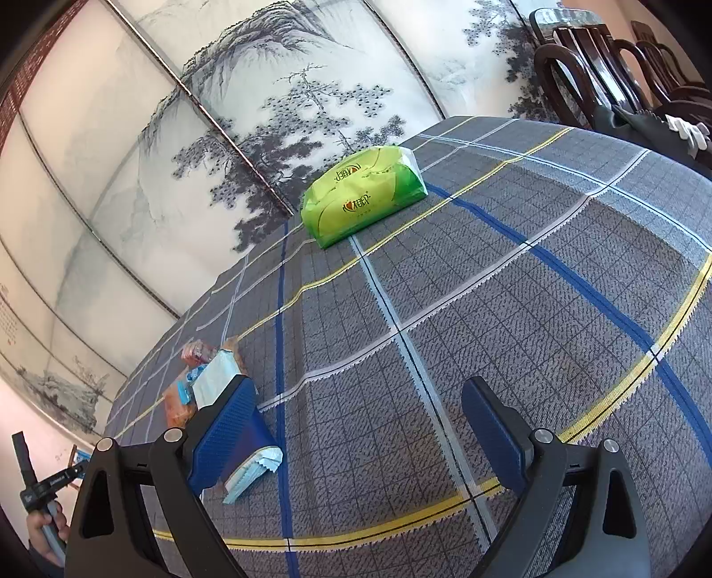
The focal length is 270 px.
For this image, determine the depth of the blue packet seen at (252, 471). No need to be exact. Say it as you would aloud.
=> fourteen centimetres
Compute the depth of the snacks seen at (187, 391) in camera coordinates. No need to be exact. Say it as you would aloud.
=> twenty-five centimetres
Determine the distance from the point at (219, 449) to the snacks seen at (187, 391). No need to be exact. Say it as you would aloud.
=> twenty-three centimetres
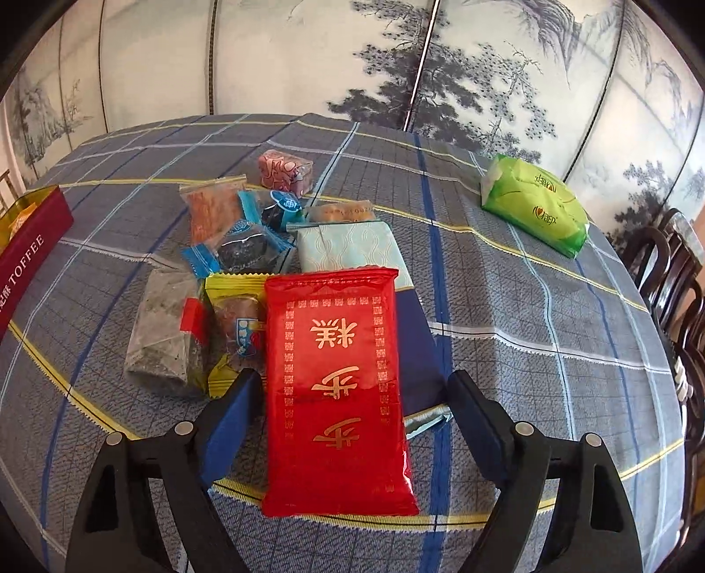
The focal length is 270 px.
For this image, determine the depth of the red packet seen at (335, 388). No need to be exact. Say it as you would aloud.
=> ten centimetres
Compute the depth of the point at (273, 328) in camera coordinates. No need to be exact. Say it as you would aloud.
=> eleven centimetres
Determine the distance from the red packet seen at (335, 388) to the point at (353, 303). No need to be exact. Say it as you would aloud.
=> four centimetres
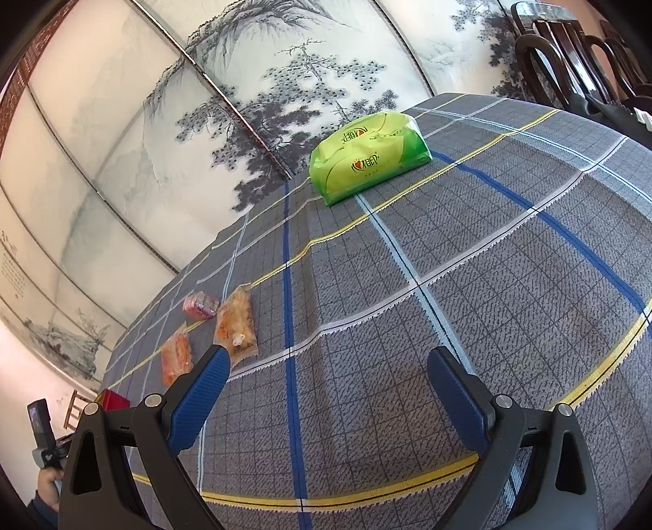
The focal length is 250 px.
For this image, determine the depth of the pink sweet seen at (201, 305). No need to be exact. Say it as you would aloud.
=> twenty-eight centimetres
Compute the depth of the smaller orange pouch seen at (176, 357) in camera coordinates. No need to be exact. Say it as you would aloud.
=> twenty-four centimetres
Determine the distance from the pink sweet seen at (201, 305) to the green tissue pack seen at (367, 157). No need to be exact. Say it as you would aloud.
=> twenty-five centimetres
